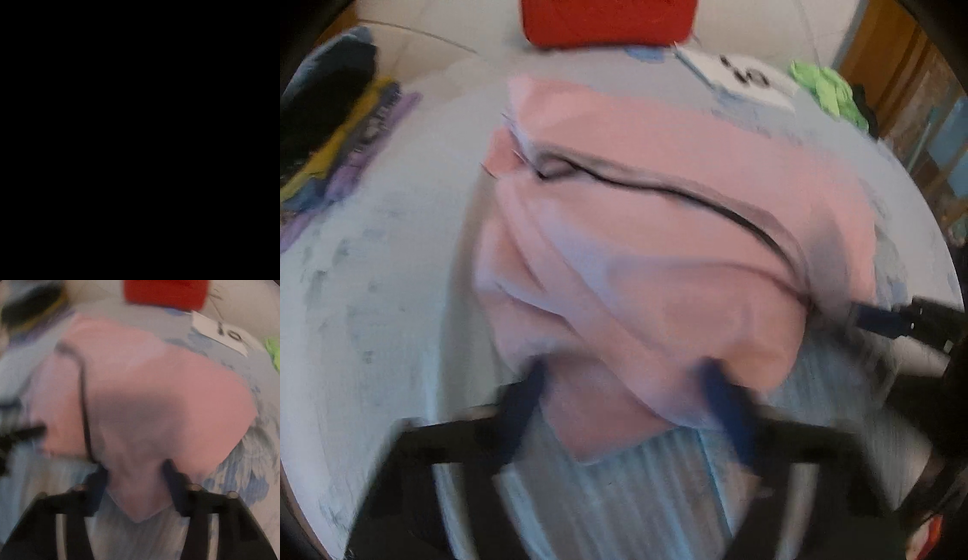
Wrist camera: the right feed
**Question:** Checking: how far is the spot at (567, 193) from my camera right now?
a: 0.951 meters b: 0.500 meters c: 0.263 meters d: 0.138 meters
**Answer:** d: 0.138 meters

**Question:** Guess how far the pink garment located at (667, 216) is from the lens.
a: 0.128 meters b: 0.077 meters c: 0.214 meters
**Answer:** a: 0.128 meters

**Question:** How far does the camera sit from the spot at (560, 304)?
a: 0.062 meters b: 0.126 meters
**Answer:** b: 0.126 meters

